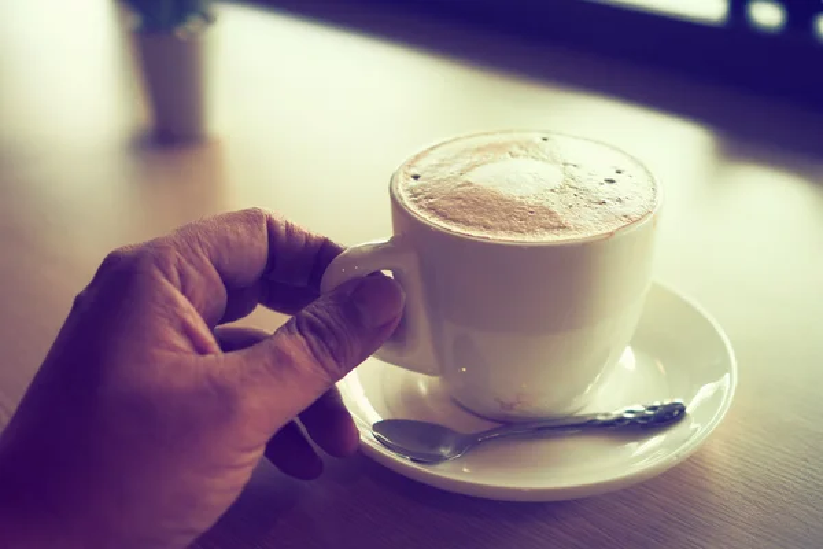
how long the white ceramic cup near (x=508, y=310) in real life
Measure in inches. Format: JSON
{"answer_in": 4.2}

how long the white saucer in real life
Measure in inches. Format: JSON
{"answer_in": 5.3}

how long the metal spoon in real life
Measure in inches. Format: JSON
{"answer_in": 4.2}

